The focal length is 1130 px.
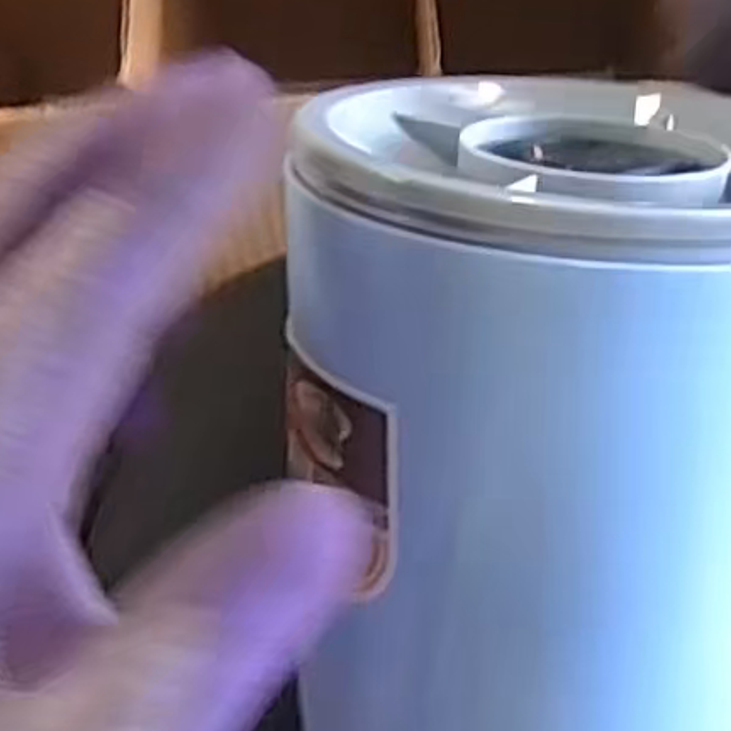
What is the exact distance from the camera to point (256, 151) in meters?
0.195

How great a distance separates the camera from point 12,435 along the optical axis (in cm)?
19.0

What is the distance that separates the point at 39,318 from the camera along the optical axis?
191mm

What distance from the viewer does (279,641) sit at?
0.189 metres

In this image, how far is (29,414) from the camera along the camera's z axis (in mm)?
190

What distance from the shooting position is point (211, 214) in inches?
7.64

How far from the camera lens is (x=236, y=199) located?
0.196 m

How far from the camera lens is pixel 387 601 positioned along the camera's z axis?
0.270m

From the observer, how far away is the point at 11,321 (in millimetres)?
193
